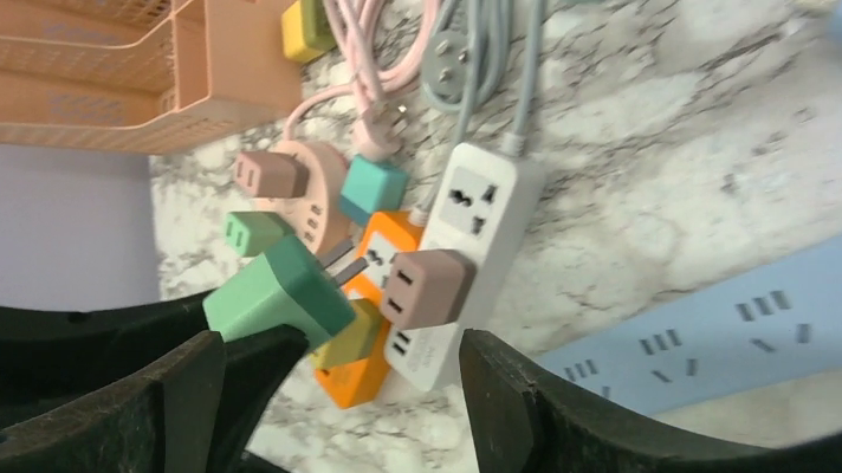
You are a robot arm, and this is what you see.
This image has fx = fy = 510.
Assuming x increases rightward, does the green charger seen at (280,292) have a larger x-coordinate than the image's centre pixel?
=> no
If someone meant to list the blue power strip seen at (765,330) and the green charger seen at (280,292) from left to right but mistakenly went right to left, which would they name first, the blue power strip seen at (765,330) or the green charger seen at (280,292)?
=> the blue power strip
Which side of centre, left or right, is the only one the blue power strip seen at (765,330) is present in?
=> right
